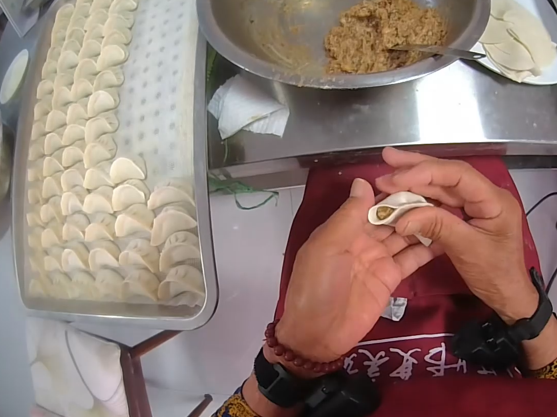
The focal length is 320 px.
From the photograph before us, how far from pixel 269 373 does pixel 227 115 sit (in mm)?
245

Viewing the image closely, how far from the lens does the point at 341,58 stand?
30.5cm

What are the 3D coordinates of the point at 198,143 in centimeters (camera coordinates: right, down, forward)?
(-7.4, -6.0, 27.7)

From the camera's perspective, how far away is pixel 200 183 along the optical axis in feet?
0.897

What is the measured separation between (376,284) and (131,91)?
0.372m

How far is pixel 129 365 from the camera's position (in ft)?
1.862

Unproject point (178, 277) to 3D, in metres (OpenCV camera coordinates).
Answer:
(-0.101, 0.067, 0.298)

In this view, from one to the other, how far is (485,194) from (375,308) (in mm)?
115

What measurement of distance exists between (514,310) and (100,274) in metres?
0.429

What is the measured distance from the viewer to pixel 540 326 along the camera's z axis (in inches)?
6.89

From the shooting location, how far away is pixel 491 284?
7.09 inches

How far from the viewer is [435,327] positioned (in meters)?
0.243

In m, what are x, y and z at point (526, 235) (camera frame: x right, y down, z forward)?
(0.322, 0.029, 0.317)

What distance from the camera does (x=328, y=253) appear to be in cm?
20.0

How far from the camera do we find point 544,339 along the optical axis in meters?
0.176

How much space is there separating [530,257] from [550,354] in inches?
6.43

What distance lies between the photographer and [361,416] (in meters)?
0.189

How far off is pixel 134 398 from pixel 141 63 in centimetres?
66.4
